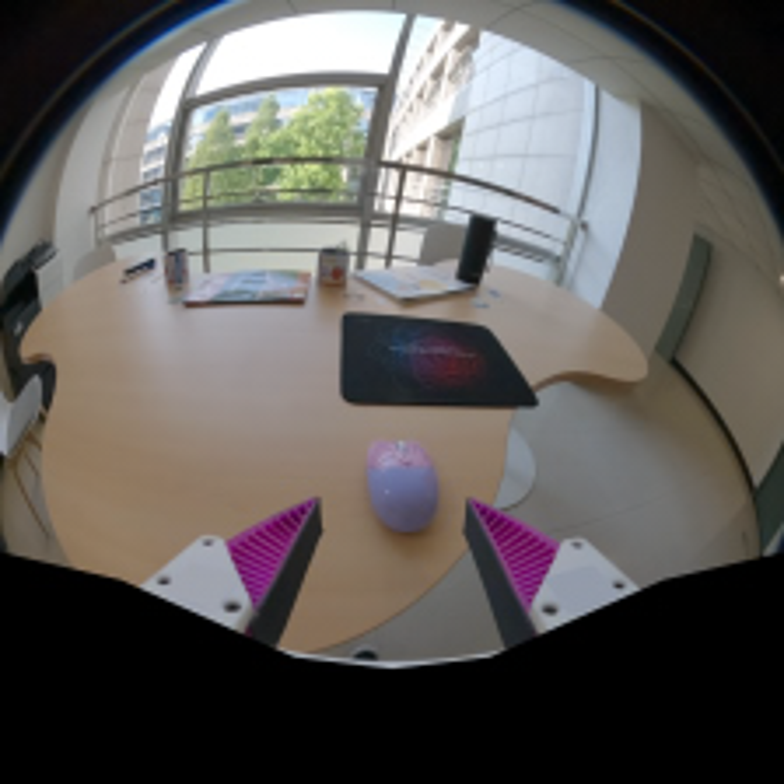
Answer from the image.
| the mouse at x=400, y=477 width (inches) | 2.3 |
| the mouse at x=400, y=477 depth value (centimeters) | 26.1 |
